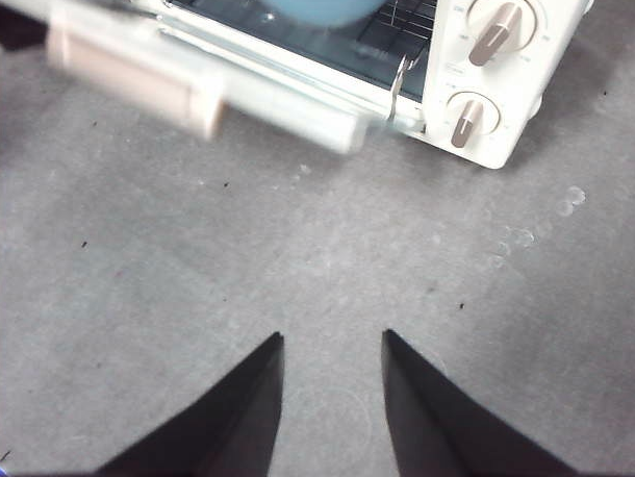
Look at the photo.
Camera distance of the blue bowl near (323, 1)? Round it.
Around 28cm.
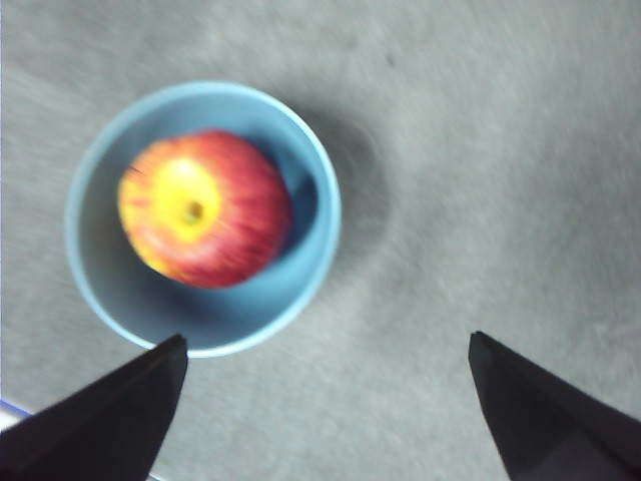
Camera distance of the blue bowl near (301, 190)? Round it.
Around 24cm.
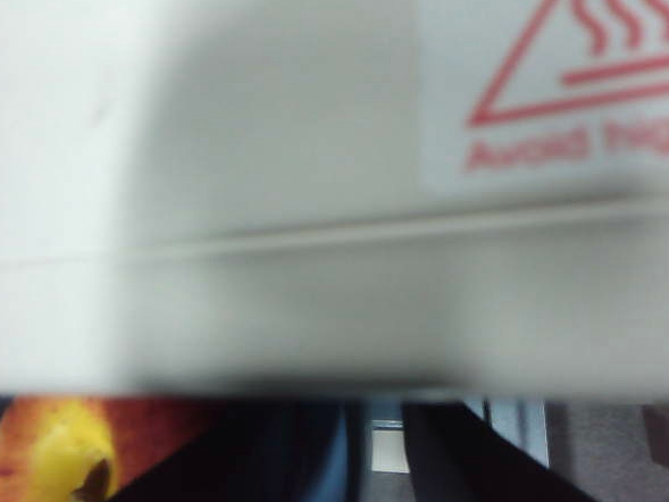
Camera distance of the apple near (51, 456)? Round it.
Around 11cm.
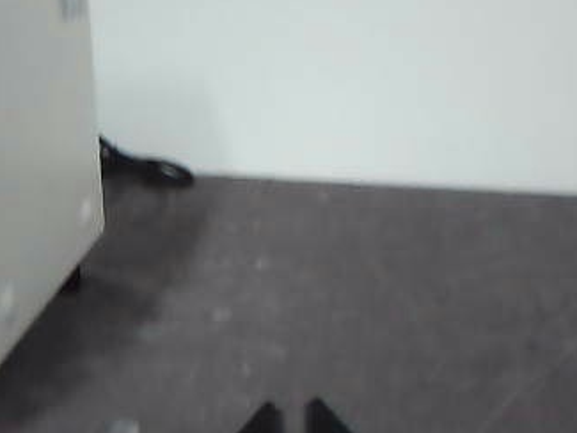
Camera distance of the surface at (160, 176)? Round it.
Around 72cm.
